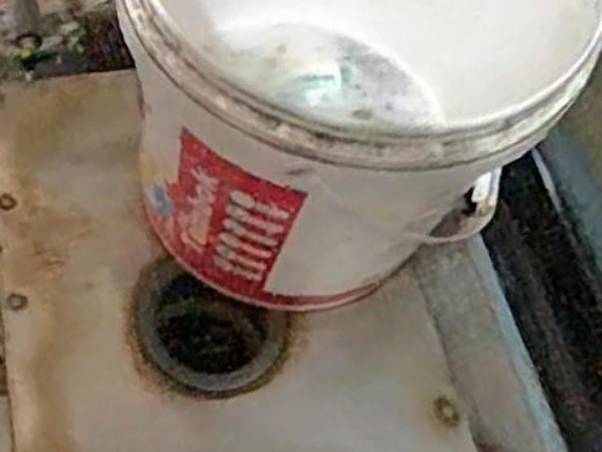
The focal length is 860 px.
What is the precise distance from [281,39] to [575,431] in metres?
0.417

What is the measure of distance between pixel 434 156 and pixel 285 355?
0.941 ft

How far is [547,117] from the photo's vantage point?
1.742 ft

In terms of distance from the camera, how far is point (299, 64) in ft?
2.608

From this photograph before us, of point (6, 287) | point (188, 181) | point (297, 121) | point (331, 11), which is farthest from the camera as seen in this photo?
point (331, 11)

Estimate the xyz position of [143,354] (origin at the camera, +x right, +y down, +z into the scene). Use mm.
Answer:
(-134, 108, 721)

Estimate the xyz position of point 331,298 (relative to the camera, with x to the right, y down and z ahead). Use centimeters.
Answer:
(2.2, 6.0, 74.5)

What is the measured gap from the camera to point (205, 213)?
634 mm

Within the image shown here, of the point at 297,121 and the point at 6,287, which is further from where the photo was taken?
the point at 6,287

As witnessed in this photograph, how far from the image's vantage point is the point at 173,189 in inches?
25.18

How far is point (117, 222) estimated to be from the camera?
755 millimetres

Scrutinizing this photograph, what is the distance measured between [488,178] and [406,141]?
21.6 cm

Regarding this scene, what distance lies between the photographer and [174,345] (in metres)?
0.725

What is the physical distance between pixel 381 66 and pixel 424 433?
327mm

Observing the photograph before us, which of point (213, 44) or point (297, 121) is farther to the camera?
point (213, 44)

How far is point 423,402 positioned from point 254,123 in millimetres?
339

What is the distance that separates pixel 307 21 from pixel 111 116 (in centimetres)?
20.7

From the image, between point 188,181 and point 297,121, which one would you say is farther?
point 188,181

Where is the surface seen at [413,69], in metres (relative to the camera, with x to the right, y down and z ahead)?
(0.100, -0.146, 0.812)

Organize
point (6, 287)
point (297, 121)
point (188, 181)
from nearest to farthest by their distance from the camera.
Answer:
point (297, 121), point (188, 181), point (6, 287)

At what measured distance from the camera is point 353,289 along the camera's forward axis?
738 mm

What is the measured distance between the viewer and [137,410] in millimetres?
706

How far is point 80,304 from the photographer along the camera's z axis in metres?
0.723
